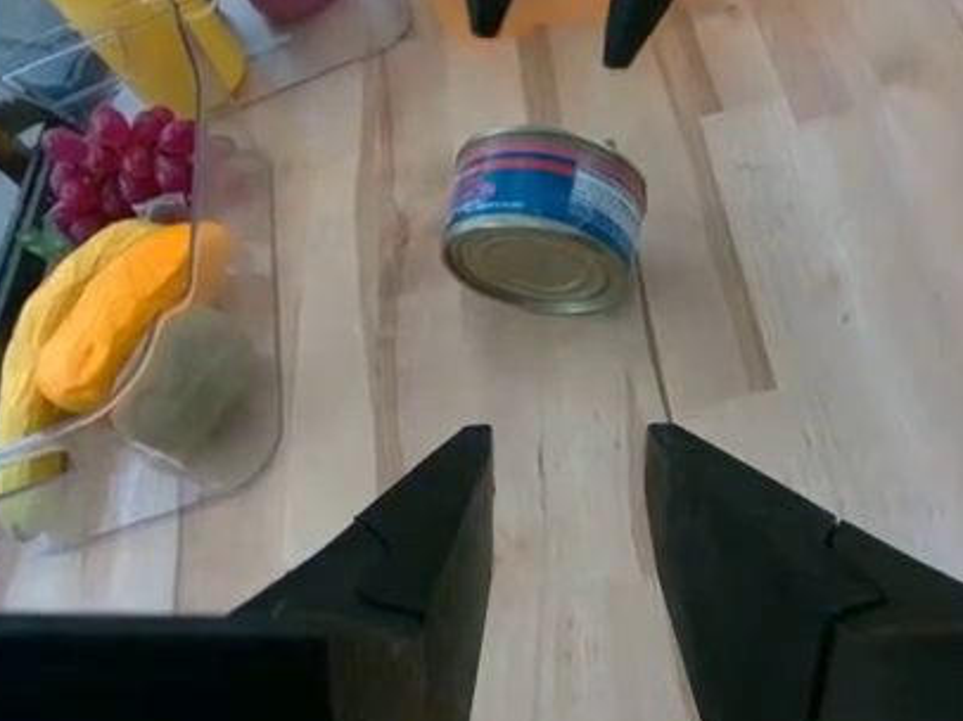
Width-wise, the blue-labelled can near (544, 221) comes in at 0.077 m.
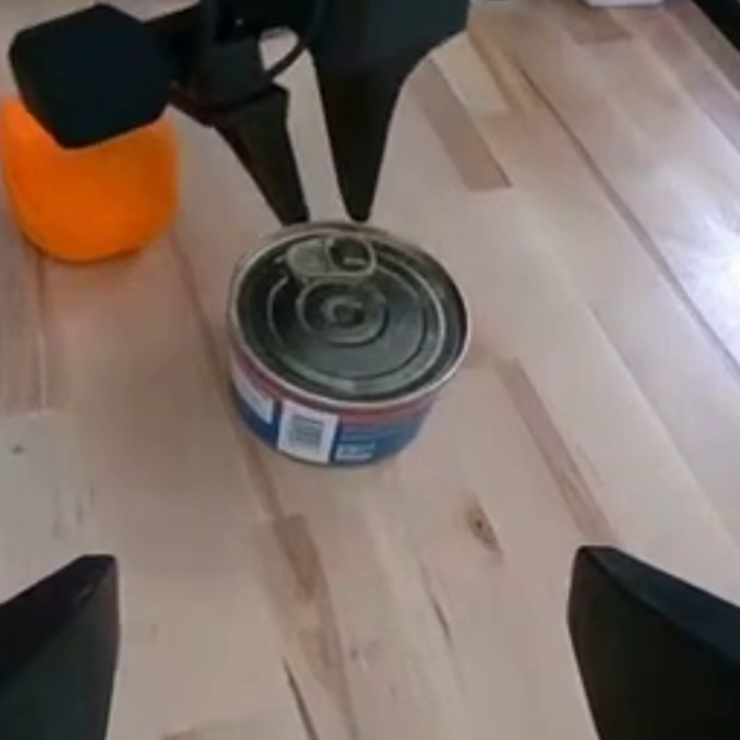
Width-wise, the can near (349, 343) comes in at 0.079 m.
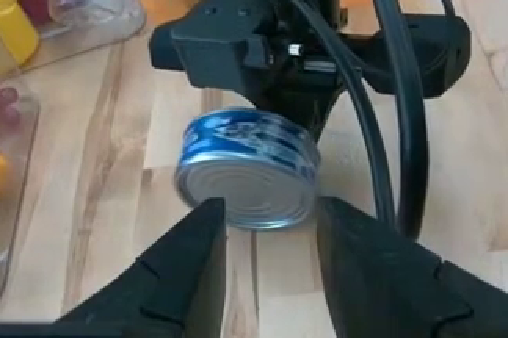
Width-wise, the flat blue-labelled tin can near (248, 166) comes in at 0.077 m.
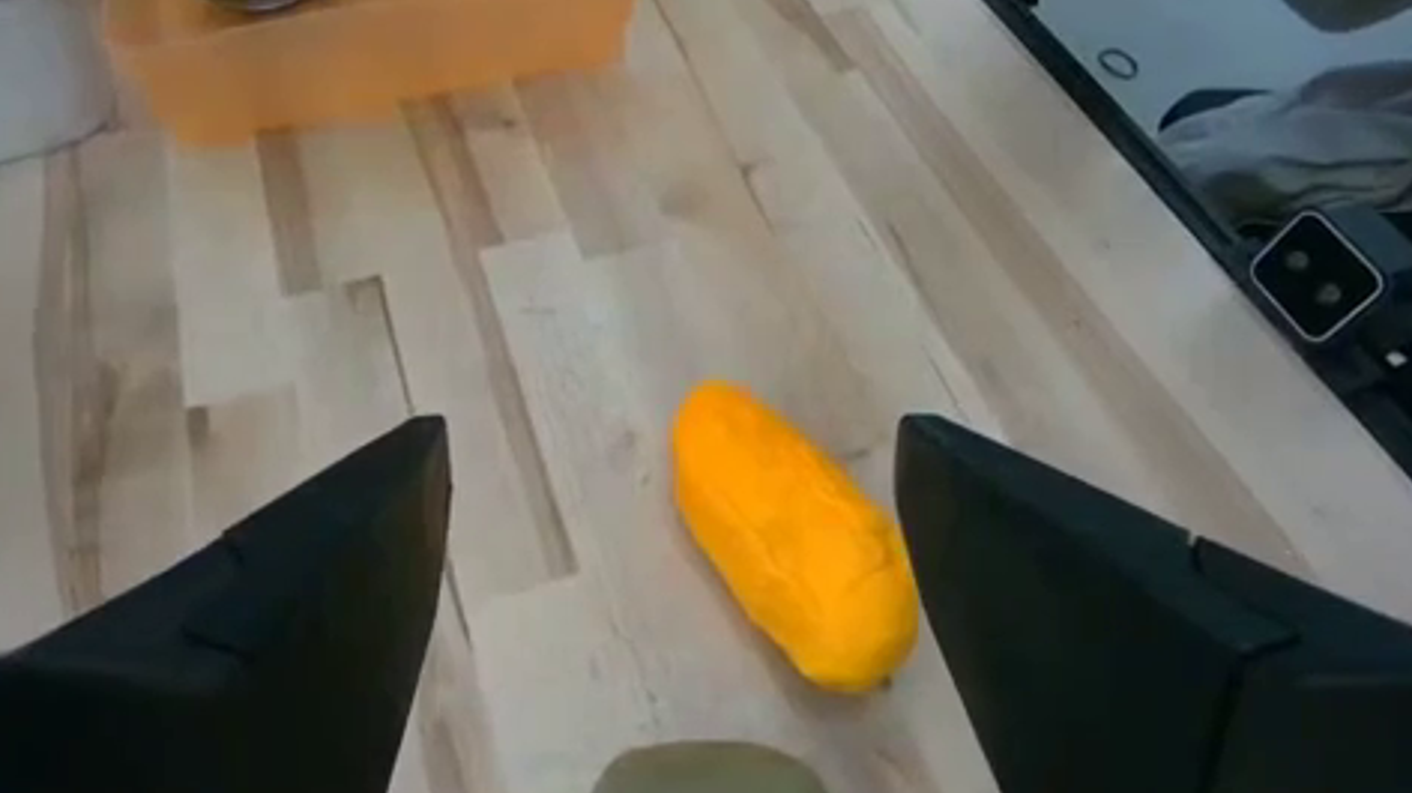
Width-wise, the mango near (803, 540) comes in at 0.057 m.
